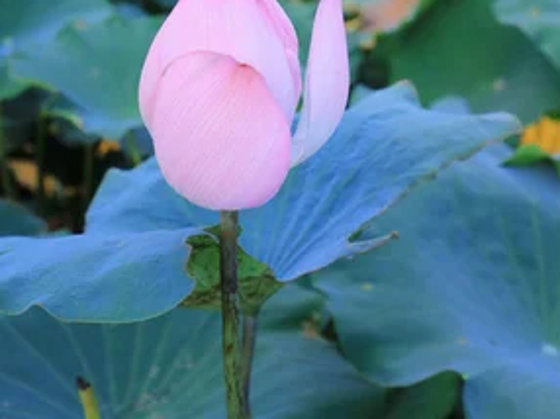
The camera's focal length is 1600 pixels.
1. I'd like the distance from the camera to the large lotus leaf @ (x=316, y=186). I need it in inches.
31.8in
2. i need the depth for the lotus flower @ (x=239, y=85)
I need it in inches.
29.1in
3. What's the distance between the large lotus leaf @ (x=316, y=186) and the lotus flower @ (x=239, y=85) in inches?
3.6in
